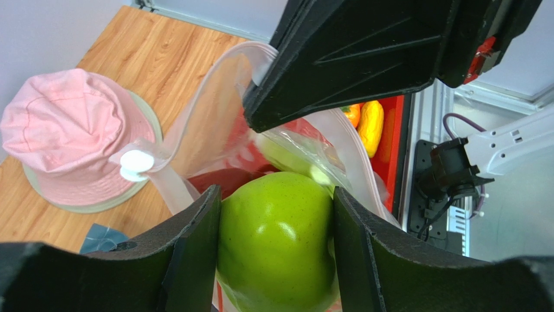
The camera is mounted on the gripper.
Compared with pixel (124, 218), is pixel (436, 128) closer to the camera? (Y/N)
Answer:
N
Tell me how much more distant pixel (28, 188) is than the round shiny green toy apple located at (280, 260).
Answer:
approximately 383mm
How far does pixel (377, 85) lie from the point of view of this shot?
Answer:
approximately 123mm
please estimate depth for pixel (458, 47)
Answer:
approximately 105mm
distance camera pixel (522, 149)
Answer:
approximately 363mm
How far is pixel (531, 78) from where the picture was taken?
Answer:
approximately 635mm
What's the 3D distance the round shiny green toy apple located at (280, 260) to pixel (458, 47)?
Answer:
approximately 108mm
